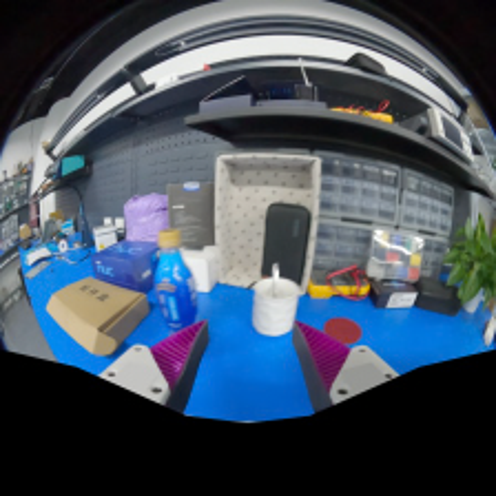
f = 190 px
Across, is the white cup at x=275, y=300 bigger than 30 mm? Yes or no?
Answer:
yes
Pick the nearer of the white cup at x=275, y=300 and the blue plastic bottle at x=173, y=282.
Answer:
blue plastic bottle
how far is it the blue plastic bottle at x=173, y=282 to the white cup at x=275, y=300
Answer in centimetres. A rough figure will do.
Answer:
17
